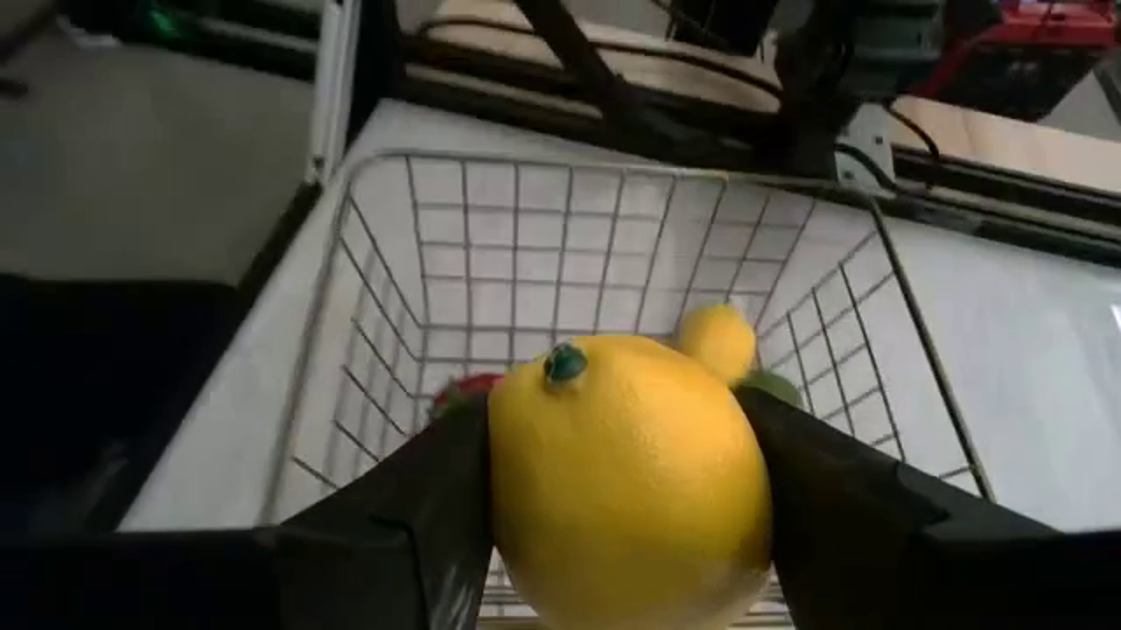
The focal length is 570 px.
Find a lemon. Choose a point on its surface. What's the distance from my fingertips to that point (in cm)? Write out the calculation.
Where the fingertips would meet: at (617, 414), depth ≈ 10.9 cm
Lemon: at (633, 492), depth ≈ 7.8 cm
Ahead = object depth - fingertip depth = 7.8 - 10.9 = -3.1 cm
Right of the fingertips ≈ -0.1 cm
Down from the fingertips ≈ 0.5 cm
Straight-line distance = √(ahead² + right² + down²) = √((-3.1)² + (-0.1)² + 0.5²) = 3.1 cm
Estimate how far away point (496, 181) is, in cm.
47.6
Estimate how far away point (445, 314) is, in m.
0.41
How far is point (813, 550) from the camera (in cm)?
7.7
